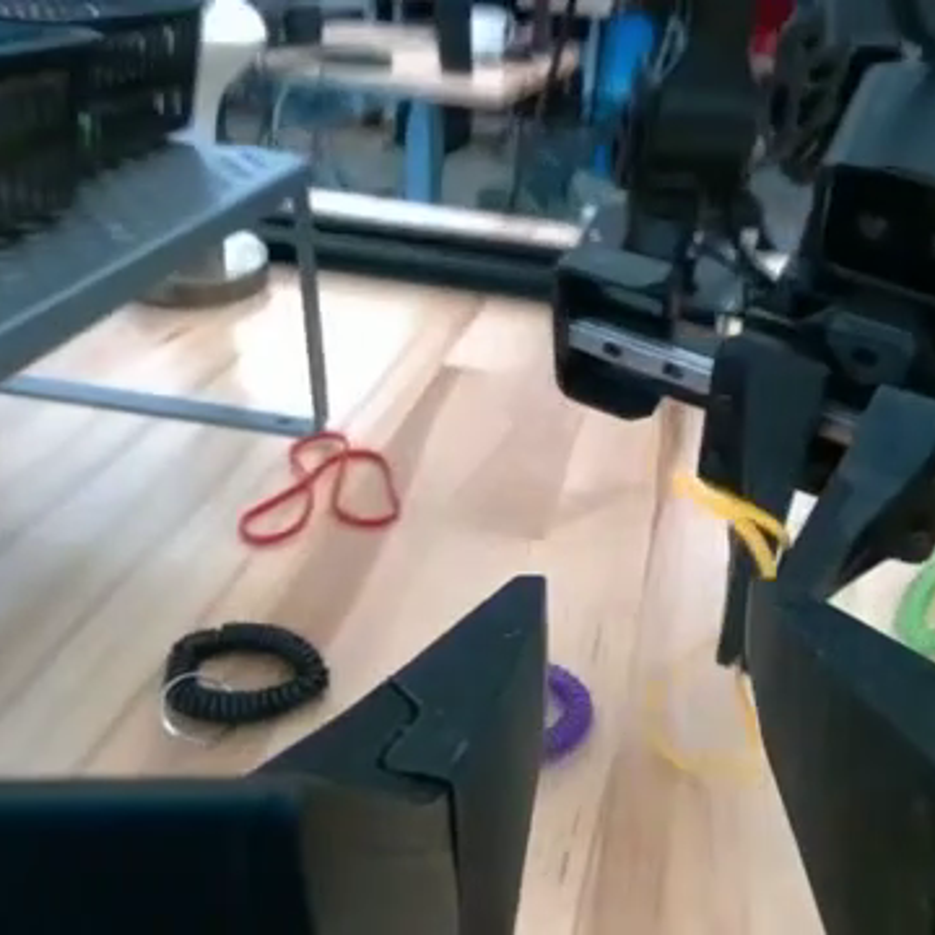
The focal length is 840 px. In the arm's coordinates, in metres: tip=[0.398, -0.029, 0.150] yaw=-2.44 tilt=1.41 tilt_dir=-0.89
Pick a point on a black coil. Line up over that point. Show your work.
Black coil: at (219, 705)
Going straight down, the gripper lands: below the image
Error right in the image ≈ -0.116 m
Error up in the image ≈ 0.117 m
Image right, in the arm's axes = (cos(yaw), sin(yaw)) = (cos(-2.44), sin(-2.44)) = (-0.764, -0.645)
Image up, in the arm's axes = (-sin(yaw), cos(yaw)) = (0.645, -0.764)
Move = error right · image right + error up · image up = -0.116 · (-0.764, -0.645) + 0.117 · (0.645, -0.764) = (0.164, -0.015) m
Goal = tip + move = (0.398, -0.029) + (0.164, -0.015) = (0.562, -0.044) m
Length of the move = √(0.164² + (-0.015)²) = 0.165 m
Lined up already (within 0.02 m)? 0.165 ≥ 0.02, so no
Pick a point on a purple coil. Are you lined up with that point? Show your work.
Purple coil: at (564, 731)
Going straight down, the gripper lands: below the image
Error right in the image ≈ -0.003 m
Error up in the image ≈ 0.119 m
Image right, in the arm's axes = (cos(yaw), sin(yaw)) = (cos(-2.44), sin(-2.44)) = (-0.764, -0.645)
Image up, in the arm's axes = (-sin(yaw), cos(yaw)) = (0.645, -0.764)
Move = error right · image right + error up · image up = -0.003 · (-0.764, -0.645) + 0.119 · (0.645, -0.764) = (0.079, -0.089) m
Goal = tip + move = (0.398, -0.029) + (0.079, -0.089) = (0.477, -0.118) m
Length of the move = √(0.079² + (-0.089)²) = 0.119 m
Lined up (within 0.02 m)? 0.119 ≥ 0.02, so no
